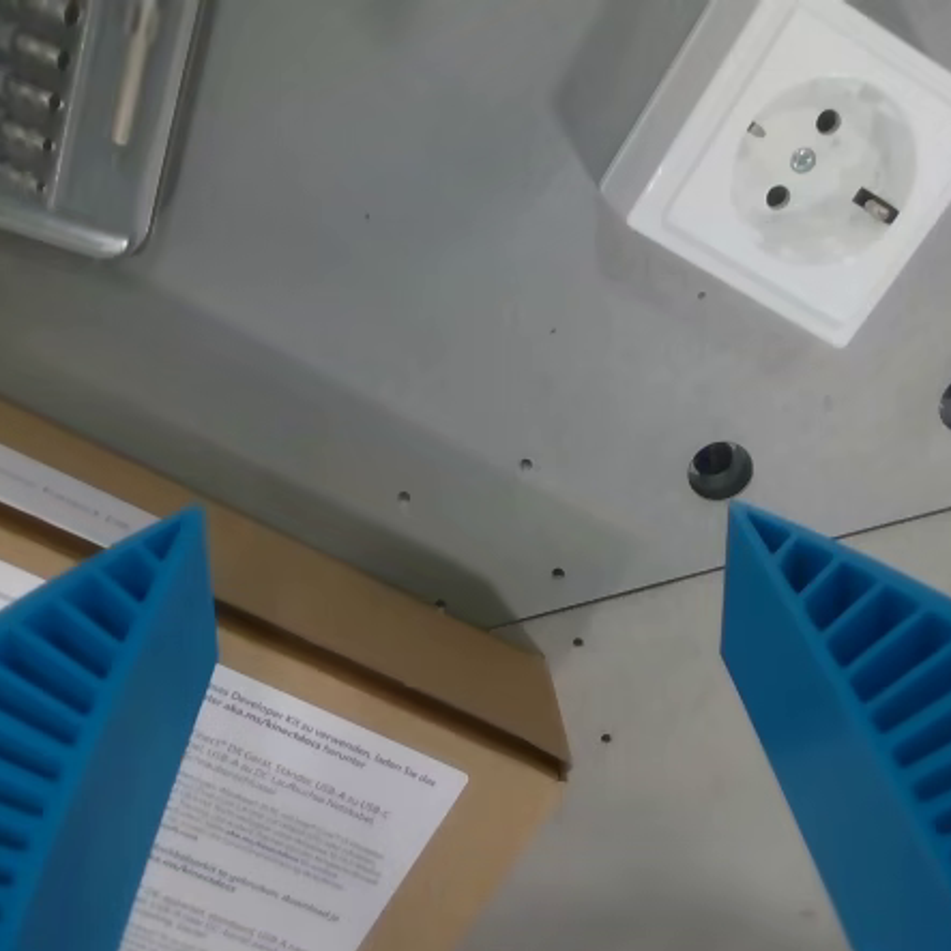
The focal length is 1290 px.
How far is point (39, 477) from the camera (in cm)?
33.0
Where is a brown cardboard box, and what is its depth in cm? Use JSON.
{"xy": [318, 632], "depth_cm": 33.4}
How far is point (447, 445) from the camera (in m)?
0.37
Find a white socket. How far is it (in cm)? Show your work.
Location: (801, 149)
Endpoints: (668, 73), (928, 231)
Apparent span = √((928 − 668)² + (231 − 73)²) = 304 px
Real span ≈ 7.3 cm
Distance = focal length × real span / apparent span = 1290 × 7.3 / 304 = 31.0 cm
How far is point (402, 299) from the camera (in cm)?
34.8
